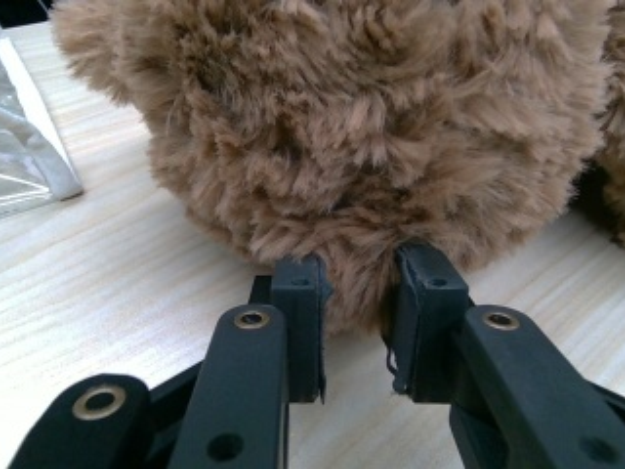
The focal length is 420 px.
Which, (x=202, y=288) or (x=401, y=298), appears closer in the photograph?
(x=401, y=298)

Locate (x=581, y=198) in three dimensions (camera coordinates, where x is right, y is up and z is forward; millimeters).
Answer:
(122, 16, 191)

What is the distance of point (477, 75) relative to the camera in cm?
9.0

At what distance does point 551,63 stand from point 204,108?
68 mm

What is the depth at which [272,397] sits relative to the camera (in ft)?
0.175

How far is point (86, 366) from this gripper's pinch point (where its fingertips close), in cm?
9.0

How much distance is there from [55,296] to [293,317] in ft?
0.370

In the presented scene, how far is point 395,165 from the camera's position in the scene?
0.271 feet

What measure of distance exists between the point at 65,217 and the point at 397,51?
0.503 feet

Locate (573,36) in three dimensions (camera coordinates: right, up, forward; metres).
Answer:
(0.051, 0.039, 0.082)

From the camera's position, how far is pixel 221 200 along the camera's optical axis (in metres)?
0.092

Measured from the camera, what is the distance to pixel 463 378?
0.072 m

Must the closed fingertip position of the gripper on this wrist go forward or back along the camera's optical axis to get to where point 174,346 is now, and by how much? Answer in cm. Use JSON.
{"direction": "forward", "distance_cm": 2.4}

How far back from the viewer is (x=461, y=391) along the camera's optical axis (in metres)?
0.072

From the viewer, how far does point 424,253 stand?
0.289ft

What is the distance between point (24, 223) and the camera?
17.3 cm

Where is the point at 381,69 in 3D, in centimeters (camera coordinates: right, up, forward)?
(1.4, 3.4, 8.7)

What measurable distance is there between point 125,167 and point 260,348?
0.545 feet

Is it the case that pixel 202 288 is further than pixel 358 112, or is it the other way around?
pixel 202 288

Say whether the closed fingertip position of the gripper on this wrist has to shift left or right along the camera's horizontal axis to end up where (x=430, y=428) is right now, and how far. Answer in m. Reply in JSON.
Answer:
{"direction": "right", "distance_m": 0.023}

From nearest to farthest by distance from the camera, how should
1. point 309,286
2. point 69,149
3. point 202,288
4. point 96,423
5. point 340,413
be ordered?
point 96,423 → point 309,286 → point 340,413 → point 202,288 → point 69,149

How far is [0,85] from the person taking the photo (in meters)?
0.245

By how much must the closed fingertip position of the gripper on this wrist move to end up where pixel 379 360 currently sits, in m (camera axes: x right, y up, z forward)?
(0.011, -0.034, 0.022)

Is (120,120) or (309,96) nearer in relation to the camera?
(309,96)

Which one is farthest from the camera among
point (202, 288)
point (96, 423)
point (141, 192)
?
point (141, 192)
